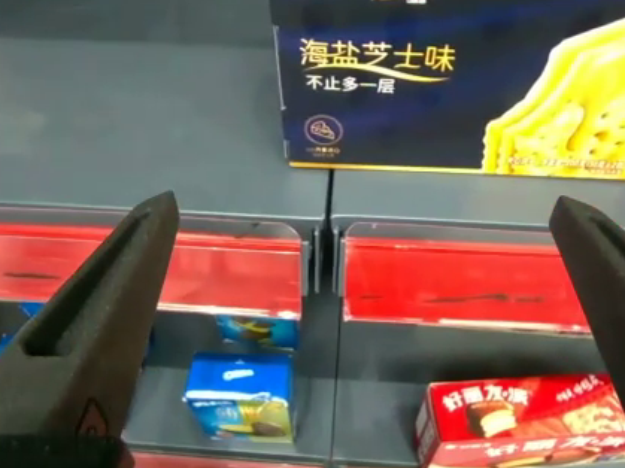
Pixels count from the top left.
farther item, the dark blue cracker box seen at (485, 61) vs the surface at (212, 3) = the surface at (212, 3)
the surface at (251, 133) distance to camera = 24.8 centimeters
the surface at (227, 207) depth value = 21.9 centimeters
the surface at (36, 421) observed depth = 6.6 centimeters
